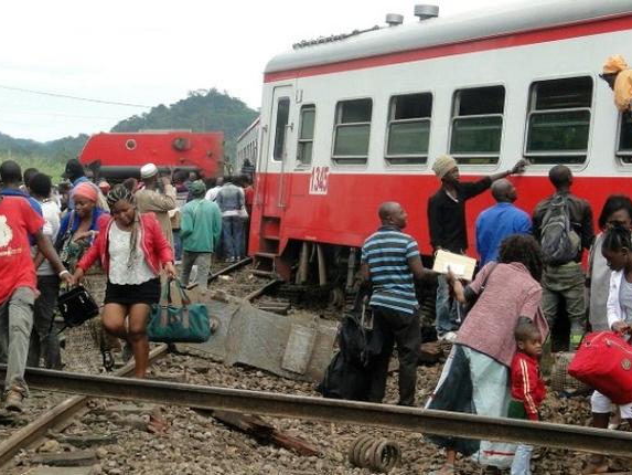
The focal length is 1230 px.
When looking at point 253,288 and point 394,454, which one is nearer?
point 394,454

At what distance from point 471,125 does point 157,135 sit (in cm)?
2032

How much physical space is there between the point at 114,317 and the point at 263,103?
796 cm

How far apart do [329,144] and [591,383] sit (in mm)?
7787

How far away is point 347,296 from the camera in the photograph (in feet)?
47.8

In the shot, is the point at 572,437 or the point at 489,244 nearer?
the point at 572,437

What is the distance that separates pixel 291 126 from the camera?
15.3 meters

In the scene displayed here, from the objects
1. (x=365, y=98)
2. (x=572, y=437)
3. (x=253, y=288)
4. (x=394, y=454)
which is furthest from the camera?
(x=253, y=288)

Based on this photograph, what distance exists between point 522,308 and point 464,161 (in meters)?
4.74

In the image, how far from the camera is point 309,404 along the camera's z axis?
717 cm

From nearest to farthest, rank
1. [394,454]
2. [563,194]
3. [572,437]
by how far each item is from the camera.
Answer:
[572,437], [394,454], [563,194]

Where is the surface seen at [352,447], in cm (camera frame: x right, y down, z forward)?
(23, 134, 780)

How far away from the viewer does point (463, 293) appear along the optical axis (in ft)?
24.1

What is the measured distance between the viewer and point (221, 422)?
841 centimetres

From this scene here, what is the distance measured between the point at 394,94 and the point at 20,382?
20.0ft

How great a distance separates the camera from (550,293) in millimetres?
9612

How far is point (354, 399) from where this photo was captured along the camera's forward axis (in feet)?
30.8

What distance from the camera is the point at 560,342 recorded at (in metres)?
10.8

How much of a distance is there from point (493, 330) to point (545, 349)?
10.4 ft

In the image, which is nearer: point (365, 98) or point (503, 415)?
point (503, 415)

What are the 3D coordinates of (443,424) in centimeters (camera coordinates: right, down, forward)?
(71, 103, 676)

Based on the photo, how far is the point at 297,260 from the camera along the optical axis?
16050 mm

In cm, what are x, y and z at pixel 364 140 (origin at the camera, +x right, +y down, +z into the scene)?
(53, -106, 1343)
